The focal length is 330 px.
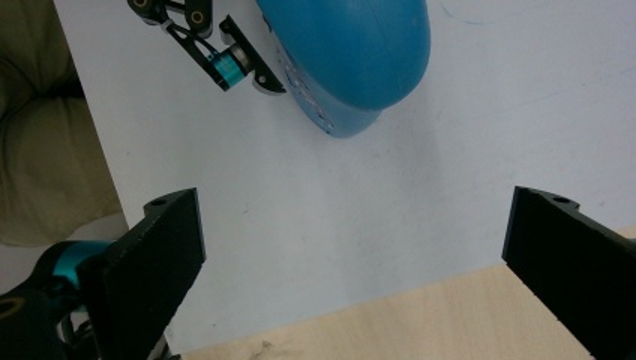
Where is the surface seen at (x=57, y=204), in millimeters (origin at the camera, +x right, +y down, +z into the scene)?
(-317, 31, 395)

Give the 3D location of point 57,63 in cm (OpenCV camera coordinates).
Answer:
(-35.2, -15.7, 43.8)

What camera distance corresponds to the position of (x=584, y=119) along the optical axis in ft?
0.868

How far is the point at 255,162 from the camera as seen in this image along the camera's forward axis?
268mm

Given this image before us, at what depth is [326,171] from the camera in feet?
0.879

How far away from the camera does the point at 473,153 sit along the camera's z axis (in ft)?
0.873

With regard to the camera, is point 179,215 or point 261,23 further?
point 261,23

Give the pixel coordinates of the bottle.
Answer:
[353, 62]

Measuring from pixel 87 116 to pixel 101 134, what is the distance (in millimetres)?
195

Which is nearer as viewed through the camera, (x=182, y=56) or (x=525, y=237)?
(x=525, y=237)

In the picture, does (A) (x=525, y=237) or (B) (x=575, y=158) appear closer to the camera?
(A) (x=525, y=237)

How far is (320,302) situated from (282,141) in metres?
0.137

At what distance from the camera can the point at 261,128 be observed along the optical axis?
10.52 inches

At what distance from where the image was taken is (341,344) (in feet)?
0.941

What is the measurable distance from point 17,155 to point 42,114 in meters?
0.060

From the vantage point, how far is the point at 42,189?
1.280 ft

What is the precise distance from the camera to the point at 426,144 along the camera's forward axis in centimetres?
26.6

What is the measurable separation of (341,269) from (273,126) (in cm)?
13.0
